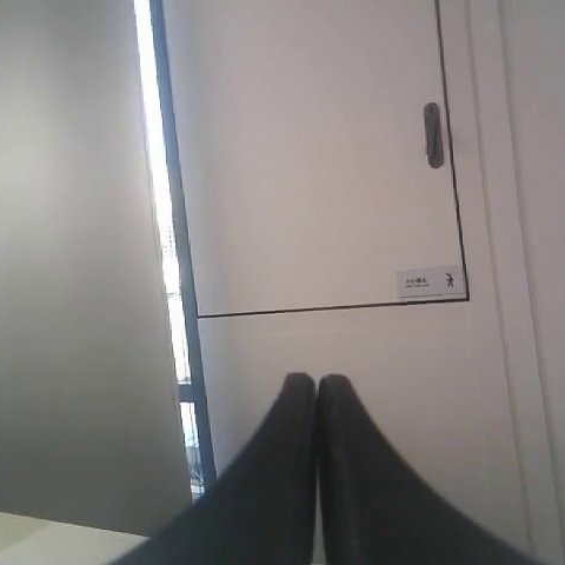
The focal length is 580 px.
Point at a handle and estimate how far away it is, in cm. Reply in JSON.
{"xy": [431, 134], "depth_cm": 96.7}
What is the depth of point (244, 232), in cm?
117.5
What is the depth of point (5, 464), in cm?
157.3
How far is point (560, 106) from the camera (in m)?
0.880
